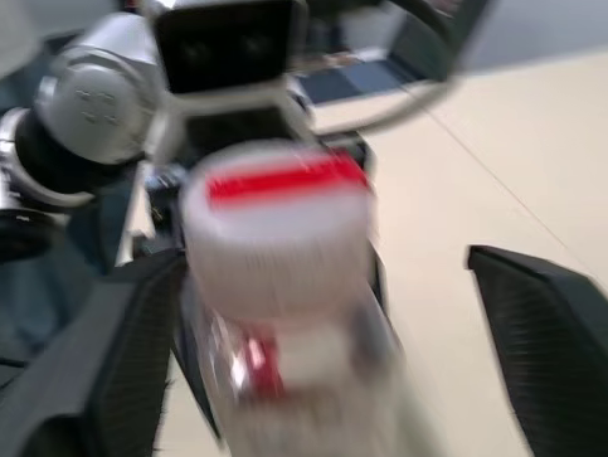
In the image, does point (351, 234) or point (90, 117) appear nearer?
point (351, 234)

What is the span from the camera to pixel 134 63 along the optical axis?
9.33 inches

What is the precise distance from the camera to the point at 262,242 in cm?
8.6

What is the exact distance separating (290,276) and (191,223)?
0.021 metres

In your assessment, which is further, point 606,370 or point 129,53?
point 129,53

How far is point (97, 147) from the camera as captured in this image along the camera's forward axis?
263 mm

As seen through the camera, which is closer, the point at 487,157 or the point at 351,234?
the point at 351,234

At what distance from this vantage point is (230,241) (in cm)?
8.7

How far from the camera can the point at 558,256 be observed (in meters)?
0.388

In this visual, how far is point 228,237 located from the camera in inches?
3.43

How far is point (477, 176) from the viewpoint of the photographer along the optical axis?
49.3 centimetres

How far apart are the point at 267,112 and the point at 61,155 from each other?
0.163 meters

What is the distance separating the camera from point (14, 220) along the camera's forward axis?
0.298 meters

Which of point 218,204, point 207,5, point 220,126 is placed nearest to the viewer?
point 218,204

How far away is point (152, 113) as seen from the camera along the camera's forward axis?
10.02 inches

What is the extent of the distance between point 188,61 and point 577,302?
0.110 metres

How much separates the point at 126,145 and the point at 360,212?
205mm

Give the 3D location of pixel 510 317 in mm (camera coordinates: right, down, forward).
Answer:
(36, 16, 90)

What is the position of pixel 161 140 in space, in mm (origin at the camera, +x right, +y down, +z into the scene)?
(-48, -30, 167)

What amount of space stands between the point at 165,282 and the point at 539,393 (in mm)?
62

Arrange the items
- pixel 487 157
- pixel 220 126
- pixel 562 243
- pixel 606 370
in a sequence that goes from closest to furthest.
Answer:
pixel 606 370
pixel 220 126
pixel 562 243
pixel 487 157

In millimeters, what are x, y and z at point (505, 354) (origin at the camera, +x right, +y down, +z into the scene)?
(36, 22, 91)

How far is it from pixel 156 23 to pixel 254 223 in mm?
65
